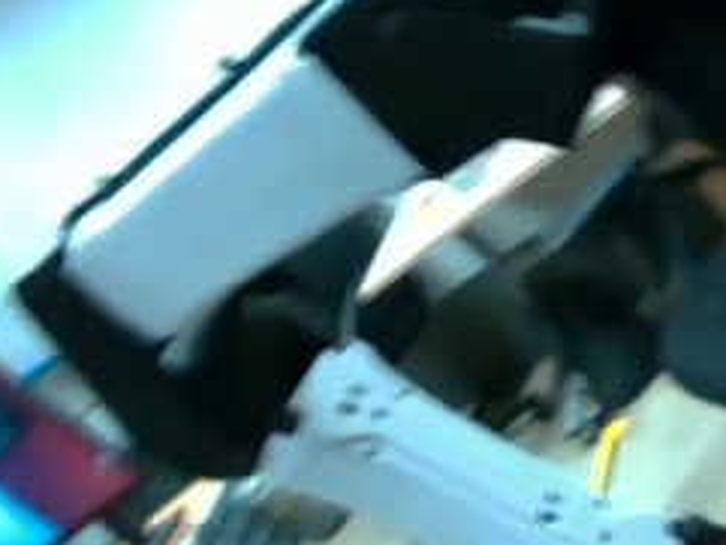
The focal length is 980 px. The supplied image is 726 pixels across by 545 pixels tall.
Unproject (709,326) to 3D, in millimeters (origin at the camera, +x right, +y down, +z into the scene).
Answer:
(543, 87, 1466)

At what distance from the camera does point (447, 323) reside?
114.71 inches

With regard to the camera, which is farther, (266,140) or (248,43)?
(248,43)

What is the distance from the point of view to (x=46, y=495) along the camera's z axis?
1679 mm

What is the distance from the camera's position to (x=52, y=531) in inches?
67.67

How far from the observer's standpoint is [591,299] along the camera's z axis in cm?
251.8

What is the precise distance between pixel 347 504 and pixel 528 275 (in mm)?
2254

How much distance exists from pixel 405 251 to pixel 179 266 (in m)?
2.020

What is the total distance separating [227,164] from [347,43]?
7.6cm

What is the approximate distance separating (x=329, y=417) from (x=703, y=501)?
66.34 inches

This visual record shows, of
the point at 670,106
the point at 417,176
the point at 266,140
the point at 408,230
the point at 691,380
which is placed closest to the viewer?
the point at 670,106

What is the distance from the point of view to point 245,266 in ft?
1.205

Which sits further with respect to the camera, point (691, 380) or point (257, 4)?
point (257, 4)

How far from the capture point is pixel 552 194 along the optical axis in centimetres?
257.5

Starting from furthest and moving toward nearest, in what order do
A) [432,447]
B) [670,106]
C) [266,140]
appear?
[432,447]
[266,140]
[670,106]

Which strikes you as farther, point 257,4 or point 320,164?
point 257,4

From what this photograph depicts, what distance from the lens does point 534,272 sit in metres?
2.649

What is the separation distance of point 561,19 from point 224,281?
0.182m

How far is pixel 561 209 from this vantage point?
2.596 m

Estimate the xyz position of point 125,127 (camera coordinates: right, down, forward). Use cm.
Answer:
(-62.9, -40.1, 288.1)

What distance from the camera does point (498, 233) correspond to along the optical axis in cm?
269.8

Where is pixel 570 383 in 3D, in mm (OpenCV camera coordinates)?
(582, 311, 2675)

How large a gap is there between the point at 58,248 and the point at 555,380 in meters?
2.527
